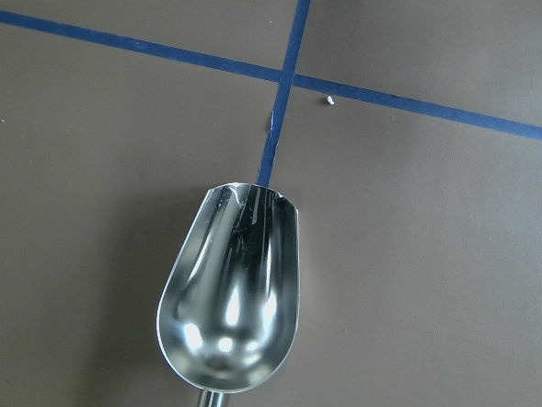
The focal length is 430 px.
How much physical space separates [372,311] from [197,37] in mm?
262

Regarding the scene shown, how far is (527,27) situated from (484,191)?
0.139 m

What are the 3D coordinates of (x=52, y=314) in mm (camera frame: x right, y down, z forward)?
(-174, 88, 344)

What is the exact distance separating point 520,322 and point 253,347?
0.699 ft

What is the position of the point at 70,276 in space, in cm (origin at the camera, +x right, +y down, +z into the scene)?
(-16.0, 5.8, 34.4)

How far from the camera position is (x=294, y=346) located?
13.39 inches

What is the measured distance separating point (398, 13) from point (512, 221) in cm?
19.1

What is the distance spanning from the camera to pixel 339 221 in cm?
34.0

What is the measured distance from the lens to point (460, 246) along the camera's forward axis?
0.338 meters

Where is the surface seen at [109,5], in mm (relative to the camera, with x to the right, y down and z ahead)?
(-132, -162, 346)

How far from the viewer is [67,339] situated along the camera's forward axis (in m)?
0.344

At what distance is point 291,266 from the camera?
0.322 metres

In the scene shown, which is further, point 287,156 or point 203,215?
point 287,156

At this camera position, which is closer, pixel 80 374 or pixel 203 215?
pixel 203 215

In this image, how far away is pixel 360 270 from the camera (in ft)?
1.114

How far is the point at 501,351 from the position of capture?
0.336 m

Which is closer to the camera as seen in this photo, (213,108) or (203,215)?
(203,215)

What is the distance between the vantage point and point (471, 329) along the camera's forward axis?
1.105 feet

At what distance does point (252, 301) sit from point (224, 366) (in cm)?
4.9

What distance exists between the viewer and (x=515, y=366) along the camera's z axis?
1.102 feet

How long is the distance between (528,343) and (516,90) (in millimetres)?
202
